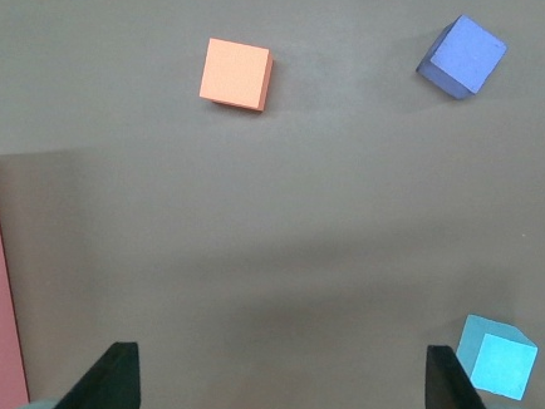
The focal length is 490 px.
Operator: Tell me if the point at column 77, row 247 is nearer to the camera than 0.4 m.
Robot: No
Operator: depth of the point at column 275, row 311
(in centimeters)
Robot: About 57.1 cm
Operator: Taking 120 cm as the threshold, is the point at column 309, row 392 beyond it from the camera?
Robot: No
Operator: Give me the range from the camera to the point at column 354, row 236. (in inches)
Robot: About 21.8 in
